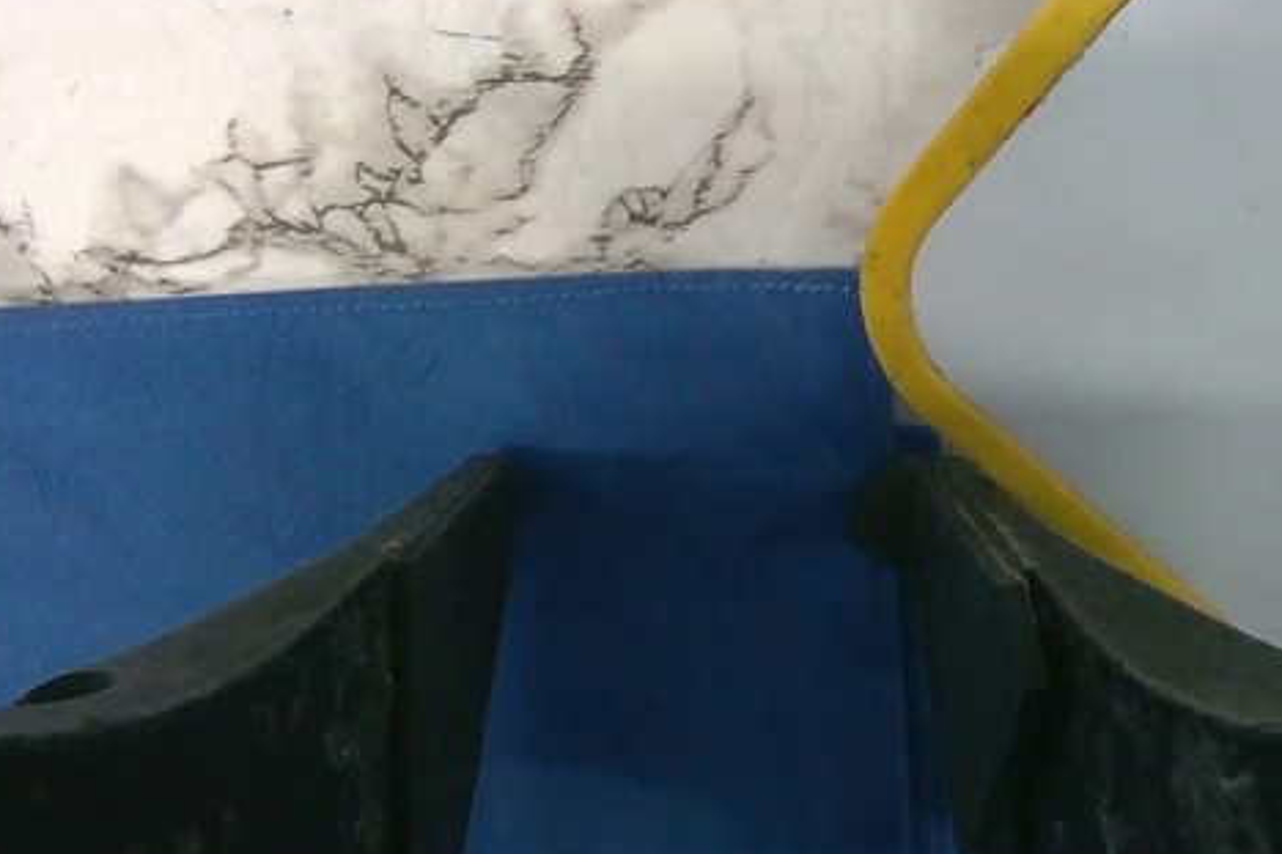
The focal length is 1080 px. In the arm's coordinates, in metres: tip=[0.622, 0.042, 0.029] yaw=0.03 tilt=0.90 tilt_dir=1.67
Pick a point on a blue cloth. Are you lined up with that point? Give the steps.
Blue cloth: pixel (709, 811)
Spot straight below the gripper: (710, 475)
Error right in the picture ≈ 0.000 m
Error up in the picture ≈ -0.047 m
Picture right, in the arm's axes = (cos(yaw), sin(yaw)) = (cos(0.03), sin(0.03)) = (1.000, 0.030)
Picture up, in the arm's axes = (-sin(yaw), cos(yaw)) = (-0.030, 1.000)
Move = error right * picture right + error up * picture up = 0.000 * (1.000, 0.030) + (-0.047) * (-0.030, 1.000) = (0.001, -0.047) m
Goal = tip + move = (0.622, 0.042) + (0.001, -0.047) = (0.623, -0.005) m
Length of the move = sqrt(0.001^2 + (-0.047)^2) = 0.047 m
Lined up (within 0.02 m)? 0.047 >= 0.02, so no
